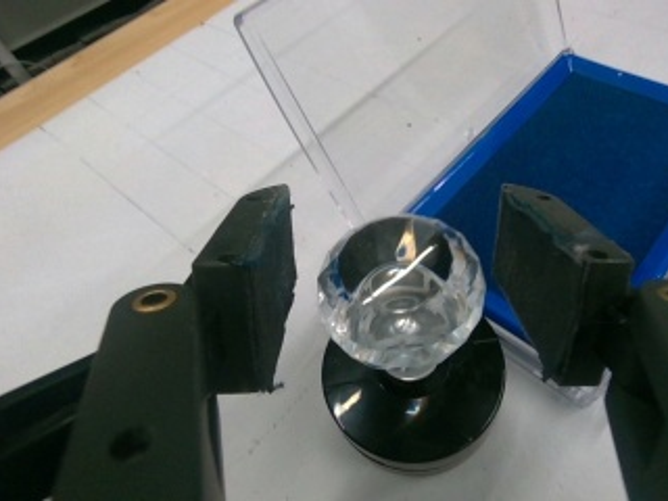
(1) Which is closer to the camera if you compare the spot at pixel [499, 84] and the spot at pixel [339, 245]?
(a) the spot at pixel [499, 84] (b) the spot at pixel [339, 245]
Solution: (b) the spot at pixel [339, 245]
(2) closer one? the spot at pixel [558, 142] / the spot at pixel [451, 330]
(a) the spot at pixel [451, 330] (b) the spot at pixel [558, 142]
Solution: (a) the spot at pixel [451, 330]
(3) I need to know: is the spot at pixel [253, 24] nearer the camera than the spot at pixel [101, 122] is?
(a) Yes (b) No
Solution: (a) Yes
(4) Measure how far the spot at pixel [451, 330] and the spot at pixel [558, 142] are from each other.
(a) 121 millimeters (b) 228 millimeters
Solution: (a) 121 millimeters
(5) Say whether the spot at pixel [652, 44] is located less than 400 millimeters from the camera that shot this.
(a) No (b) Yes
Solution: (b) Yes
